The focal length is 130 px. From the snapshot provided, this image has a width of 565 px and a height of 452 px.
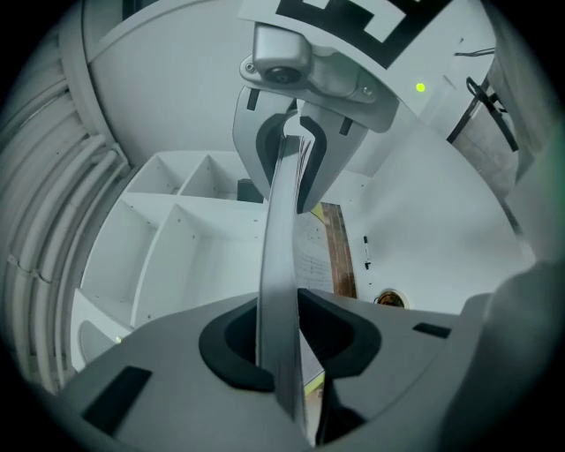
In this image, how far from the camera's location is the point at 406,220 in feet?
1.302

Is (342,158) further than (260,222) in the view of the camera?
No

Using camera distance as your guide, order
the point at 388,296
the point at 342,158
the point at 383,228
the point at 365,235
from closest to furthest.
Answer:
1. the point at 342,158
2. the point at 388,296
3. the point at 383,228
4. the point at 365,235

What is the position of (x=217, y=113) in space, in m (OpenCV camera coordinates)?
(-0.402, -0.673, 0.621)

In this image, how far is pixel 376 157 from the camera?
0.521m

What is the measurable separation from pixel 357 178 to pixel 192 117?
1074 millimetres

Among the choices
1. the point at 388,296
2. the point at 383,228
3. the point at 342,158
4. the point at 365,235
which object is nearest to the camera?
the point at 342,158

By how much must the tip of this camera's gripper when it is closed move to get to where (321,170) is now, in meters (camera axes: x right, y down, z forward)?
(0.020, -0.093, -0.017)

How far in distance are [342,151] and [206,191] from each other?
0.646 metres

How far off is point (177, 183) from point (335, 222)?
98.0 cm

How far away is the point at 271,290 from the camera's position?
3.13 inches

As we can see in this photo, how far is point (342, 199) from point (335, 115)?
2.650ft

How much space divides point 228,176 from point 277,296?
2.236 feet

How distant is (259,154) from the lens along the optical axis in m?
0.096

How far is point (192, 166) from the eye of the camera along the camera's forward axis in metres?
0.566

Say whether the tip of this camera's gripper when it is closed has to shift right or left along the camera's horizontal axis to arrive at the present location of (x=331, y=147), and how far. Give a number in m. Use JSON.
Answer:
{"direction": "right", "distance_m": 0.024}

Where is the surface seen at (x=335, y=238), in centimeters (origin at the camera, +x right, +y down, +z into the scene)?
(29.8, 8.3, 73.6)

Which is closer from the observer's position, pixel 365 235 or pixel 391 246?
pixel 391 246

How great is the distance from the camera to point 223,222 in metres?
0.472

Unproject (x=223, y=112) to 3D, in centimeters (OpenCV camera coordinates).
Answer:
(-36.1, -67.1, 62.1)

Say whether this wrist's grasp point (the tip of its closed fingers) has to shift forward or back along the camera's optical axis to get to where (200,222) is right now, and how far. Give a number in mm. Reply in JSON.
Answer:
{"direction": "forward", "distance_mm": 364}

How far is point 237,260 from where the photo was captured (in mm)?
542

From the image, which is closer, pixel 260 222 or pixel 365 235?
pixel 260 222

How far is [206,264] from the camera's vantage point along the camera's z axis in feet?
1.669

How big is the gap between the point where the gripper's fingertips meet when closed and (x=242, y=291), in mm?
460

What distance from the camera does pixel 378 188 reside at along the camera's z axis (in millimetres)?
568

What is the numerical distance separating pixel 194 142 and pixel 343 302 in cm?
116.2
